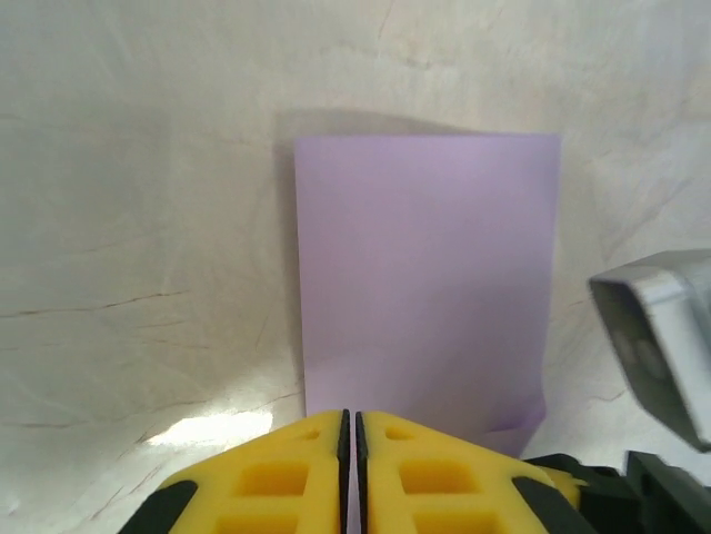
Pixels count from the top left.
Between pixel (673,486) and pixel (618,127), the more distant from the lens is pixel (618,127).
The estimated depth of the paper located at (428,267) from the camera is 126 mm.
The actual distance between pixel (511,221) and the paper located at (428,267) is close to 35 mm.
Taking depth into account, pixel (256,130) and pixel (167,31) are 24 mm apart.
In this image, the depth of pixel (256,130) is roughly 94 mm.
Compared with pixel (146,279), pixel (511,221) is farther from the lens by 50 mm.
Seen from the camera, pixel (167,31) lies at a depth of 82 mm.
